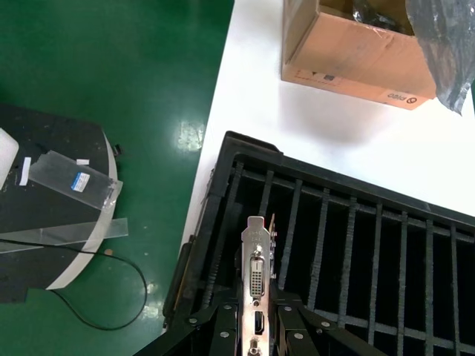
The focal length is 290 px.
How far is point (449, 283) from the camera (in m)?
0.385
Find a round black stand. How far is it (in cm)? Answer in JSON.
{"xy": [52, 215], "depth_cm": 82.7}
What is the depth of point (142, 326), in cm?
99.6
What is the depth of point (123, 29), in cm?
136.6
